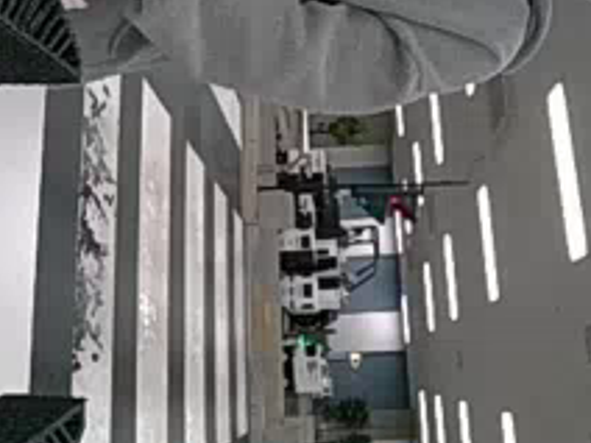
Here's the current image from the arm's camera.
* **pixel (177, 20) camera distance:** 68.5 cm
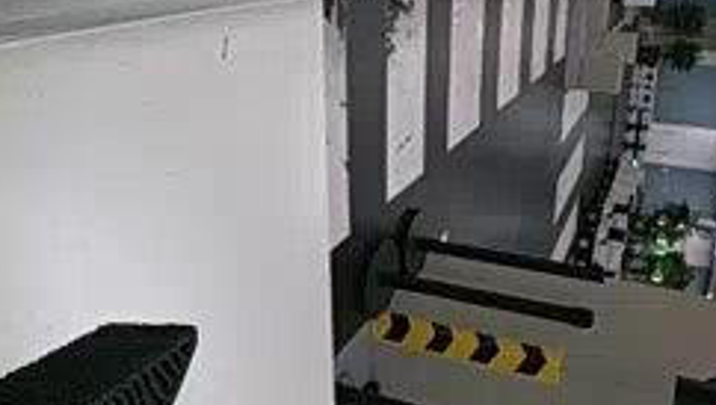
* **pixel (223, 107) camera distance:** 48.8 cm
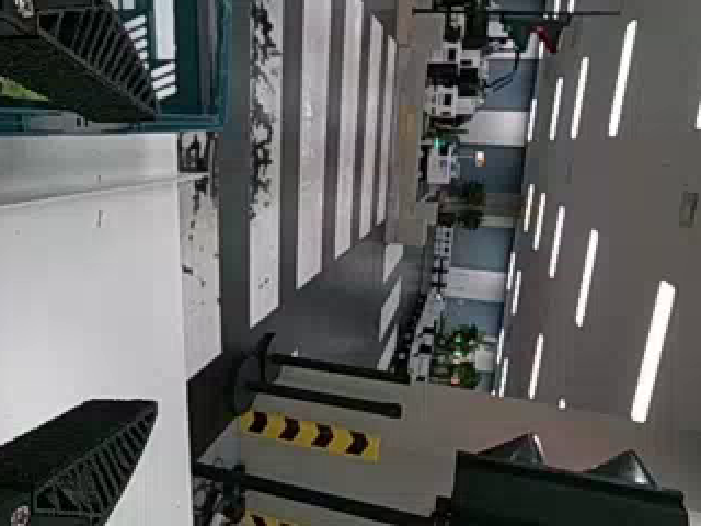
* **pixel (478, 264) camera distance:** 1458.1 cm
